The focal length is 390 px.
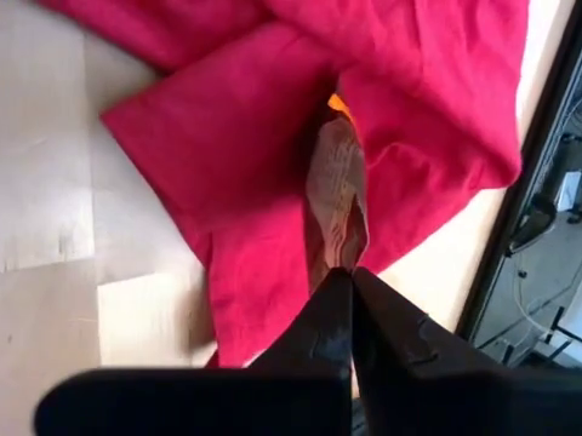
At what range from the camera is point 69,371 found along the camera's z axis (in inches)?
7.37

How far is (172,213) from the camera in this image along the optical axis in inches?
7.00

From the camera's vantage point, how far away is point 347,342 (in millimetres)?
64

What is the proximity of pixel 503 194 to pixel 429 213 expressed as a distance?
0.20 metres

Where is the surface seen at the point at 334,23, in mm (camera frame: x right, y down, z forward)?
(17, -77, 154)

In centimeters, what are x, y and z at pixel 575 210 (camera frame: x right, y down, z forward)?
(234.3, -6.5, 309.1)

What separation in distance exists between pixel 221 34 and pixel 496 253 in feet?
1.26

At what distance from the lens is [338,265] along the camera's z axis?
11.3 cm

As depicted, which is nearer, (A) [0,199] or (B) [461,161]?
(A) [0,199]

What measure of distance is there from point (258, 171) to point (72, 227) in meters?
0.08

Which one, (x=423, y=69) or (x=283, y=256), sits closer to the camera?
(x=423, y=69)

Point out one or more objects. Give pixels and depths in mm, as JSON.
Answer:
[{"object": "orange-brown spice packet", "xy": [336, 182], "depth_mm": 125}]

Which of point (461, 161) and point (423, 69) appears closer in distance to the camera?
point (423, 69)

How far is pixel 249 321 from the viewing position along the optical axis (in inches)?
8.71

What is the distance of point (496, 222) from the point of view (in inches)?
16.23

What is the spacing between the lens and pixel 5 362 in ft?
0.55

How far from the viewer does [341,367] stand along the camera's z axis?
0.183 ft

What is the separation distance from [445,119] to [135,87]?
145mm
